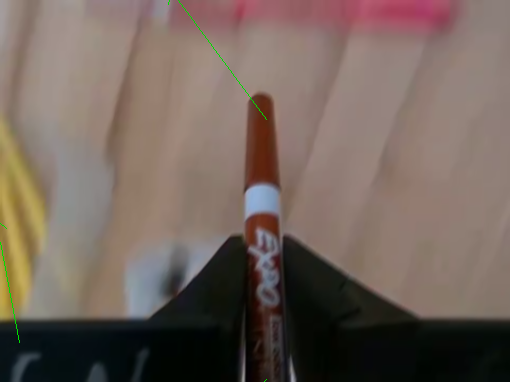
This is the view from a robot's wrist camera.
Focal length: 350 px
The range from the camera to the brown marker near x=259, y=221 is 9.6 cm.
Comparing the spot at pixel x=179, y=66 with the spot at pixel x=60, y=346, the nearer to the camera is the spot at pixel x=60, y=346.
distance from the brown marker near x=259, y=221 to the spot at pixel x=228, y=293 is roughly 3.1 cm
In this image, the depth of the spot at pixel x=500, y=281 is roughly 25.3 cm.
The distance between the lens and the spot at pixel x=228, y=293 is 6.8 cm.
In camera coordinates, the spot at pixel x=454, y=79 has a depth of 24.1 cm.
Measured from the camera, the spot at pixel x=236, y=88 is 23.8 cm away.
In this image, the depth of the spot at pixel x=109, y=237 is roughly 24.5 cm.
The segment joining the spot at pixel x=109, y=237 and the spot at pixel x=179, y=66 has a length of 13.2 cm.
